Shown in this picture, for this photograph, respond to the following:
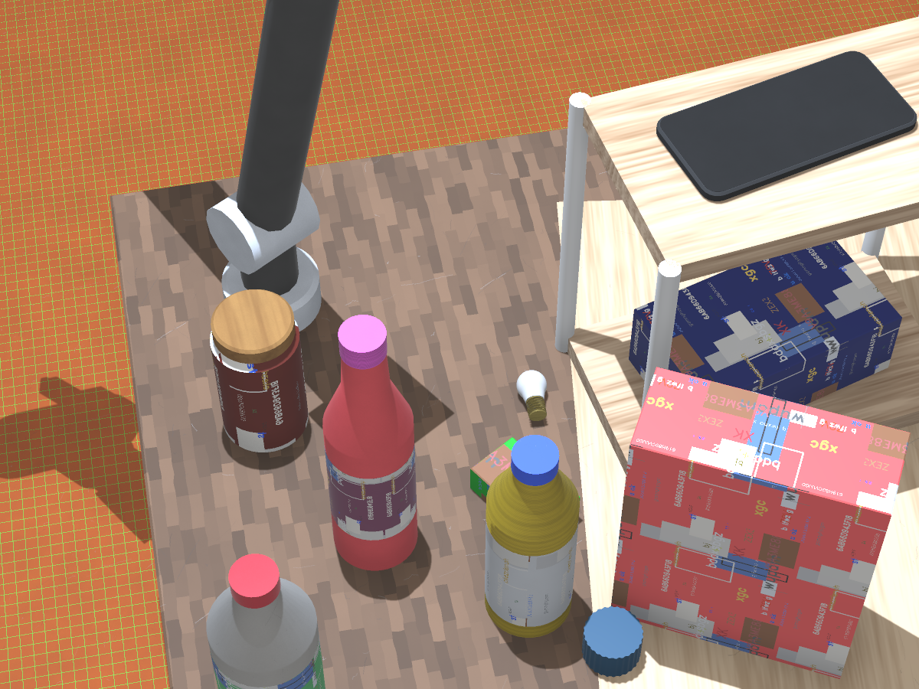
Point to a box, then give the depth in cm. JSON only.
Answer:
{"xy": [753, 520], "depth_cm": 120.5}

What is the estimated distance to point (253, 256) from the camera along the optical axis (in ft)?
4.629

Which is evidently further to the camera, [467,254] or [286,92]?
[467,254]

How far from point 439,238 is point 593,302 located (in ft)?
0.455

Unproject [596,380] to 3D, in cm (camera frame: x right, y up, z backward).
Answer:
(10.2, -2.7, -145.1)

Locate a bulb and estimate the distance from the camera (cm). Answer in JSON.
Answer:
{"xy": [533, 393], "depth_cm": 144.2}

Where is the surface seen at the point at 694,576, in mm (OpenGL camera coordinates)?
(154, -152, -1276)

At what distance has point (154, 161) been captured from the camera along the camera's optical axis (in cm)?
254.5

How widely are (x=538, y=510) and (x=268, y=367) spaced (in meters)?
0.236

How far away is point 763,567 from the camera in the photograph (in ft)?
4.073

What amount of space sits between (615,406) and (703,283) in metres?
0.111

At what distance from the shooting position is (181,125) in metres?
2.586

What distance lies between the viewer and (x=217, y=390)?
146.7 centimetres

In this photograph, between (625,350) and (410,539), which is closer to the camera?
(410,539)

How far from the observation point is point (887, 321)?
1406 mm

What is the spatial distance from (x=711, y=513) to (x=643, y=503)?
4.4 centimetres

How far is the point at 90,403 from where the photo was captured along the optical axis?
2.303 meters

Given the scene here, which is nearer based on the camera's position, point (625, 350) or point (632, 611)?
point (632, 611)

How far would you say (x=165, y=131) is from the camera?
257.9cm
